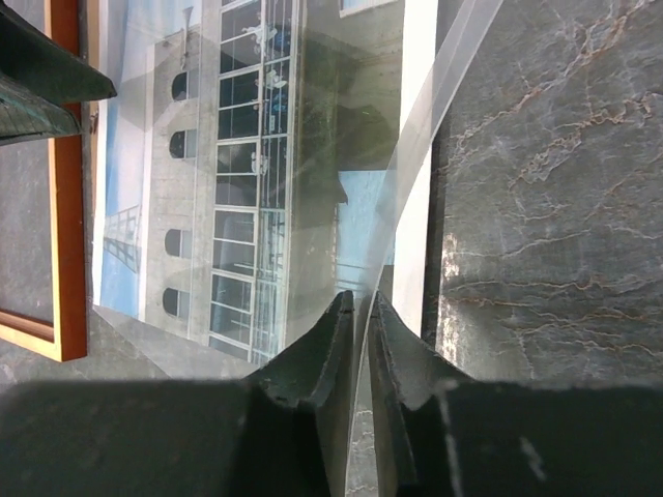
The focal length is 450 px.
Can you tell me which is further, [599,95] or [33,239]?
[33,239]

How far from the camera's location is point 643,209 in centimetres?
12.1

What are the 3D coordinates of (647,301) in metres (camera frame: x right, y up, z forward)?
(0.091, -0.015, 0.121)

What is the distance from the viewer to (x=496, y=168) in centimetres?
14.9

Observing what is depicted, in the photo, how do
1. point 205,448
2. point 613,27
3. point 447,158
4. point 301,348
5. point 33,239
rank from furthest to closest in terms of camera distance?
1. point 33,239
2. point 447,158
3. point 613,27
4. point 301,348
5. point 205,448

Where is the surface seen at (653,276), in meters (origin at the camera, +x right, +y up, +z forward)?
(0.092, -0.008, 0.120)

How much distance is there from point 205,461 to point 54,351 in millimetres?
429

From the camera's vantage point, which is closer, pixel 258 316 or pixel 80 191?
pixel 258 316

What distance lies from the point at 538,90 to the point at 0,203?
2.006ft

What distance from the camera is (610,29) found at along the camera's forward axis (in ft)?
0.413

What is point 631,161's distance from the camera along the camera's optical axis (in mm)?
123

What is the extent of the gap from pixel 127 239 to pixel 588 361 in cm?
30.1

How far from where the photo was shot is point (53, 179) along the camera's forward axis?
379mm

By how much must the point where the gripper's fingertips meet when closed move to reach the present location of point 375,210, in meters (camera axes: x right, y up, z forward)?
(0.008, 0.033, 0.033)

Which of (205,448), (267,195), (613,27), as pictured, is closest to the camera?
(205,448)

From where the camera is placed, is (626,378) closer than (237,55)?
Yes

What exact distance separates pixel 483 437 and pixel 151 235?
306mm

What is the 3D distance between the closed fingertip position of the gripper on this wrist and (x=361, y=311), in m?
0.037

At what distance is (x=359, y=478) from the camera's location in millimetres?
195

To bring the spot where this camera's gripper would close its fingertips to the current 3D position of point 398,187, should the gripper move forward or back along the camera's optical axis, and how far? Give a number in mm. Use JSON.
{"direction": "forward", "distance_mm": 25}

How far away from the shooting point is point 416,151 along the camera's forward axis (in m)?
0.169

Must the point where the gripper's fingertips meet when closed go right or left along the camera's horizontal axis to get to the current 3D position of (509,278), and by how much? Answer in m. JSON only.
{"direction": "right", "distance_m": 0.050}

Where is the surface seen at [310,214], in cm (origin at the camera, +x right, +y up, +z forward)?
(-0.9, 1.6, 20.8)

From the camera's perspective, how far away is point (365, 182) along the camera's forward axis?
185 millimetres

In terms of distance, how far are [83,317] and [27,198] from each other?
18.2 cm

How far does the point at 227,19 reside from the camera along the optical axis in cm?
24.5

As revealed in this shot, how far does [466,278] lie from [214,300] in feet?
0.509
